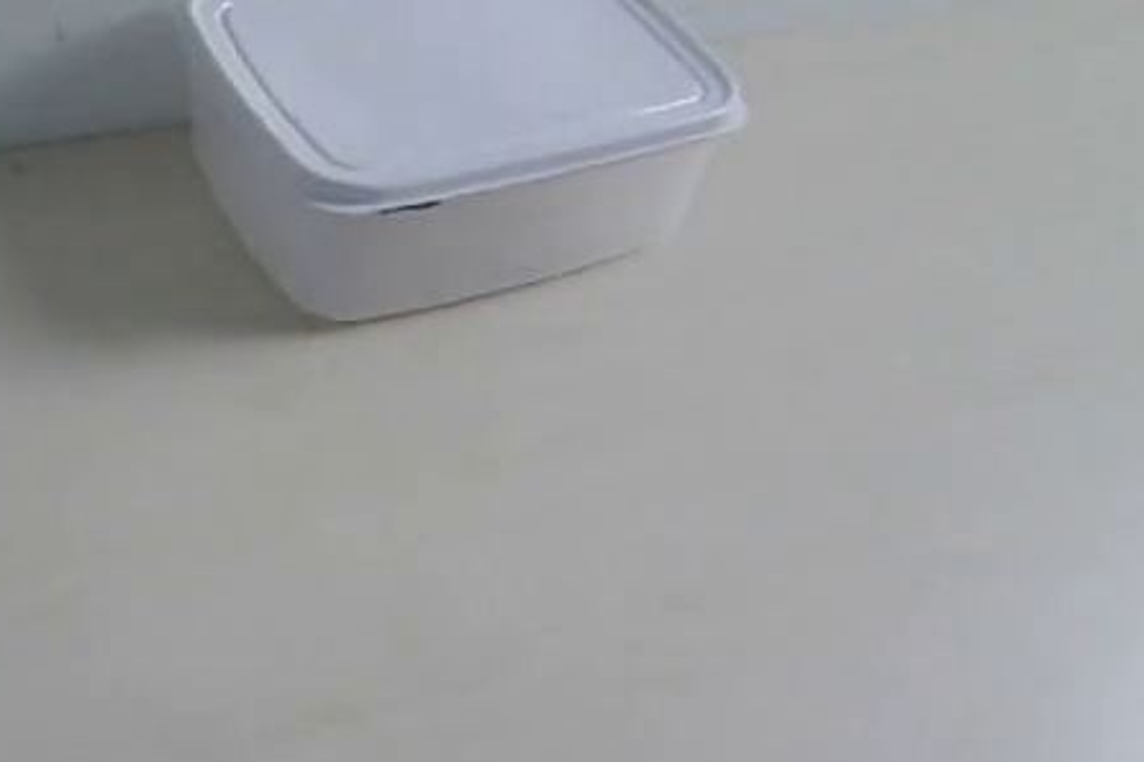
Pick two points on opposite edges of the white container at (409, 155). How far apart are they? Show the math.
Real size ~ 18.7 cm
Edge pixels: (201, 160), (706, 160)
Size in pixels = 706 - 201 = 505 px
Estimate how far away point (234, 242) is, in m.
0.472
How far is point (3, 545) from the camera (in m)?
0.374
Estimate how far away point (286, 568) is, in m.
0.384
